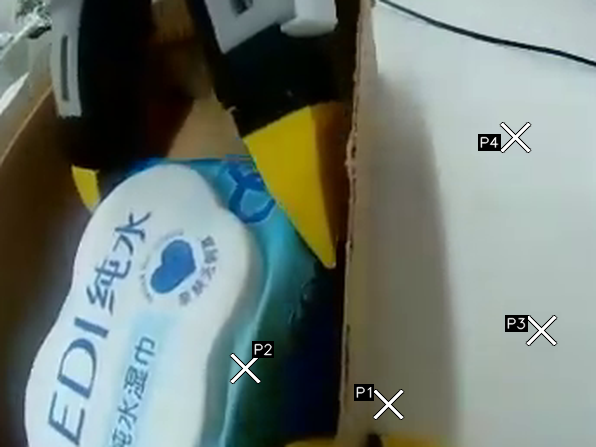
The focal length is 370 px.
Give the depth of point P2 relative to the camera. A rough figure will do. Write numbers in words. Three inches.
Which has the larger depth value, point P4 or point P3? Point P4.
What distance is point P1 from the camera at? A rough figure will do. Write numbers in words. Five inches.
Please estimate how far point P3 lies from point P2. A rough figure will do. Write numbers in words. Four inches.
